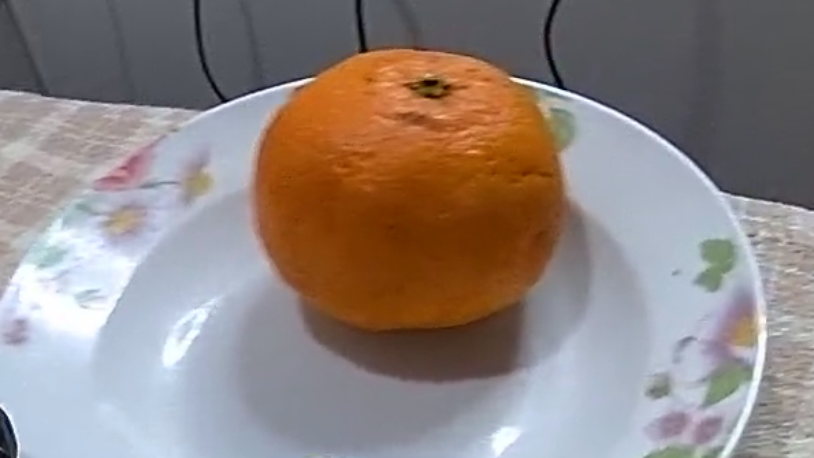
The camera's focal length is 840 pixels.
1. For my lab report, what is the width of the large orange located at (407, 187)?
6.9 centimetres
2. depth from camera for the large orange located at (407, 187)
16.9 centimetres
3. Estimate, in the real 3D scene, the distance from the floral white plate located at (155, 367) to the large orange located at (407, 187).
8.0 centimetres
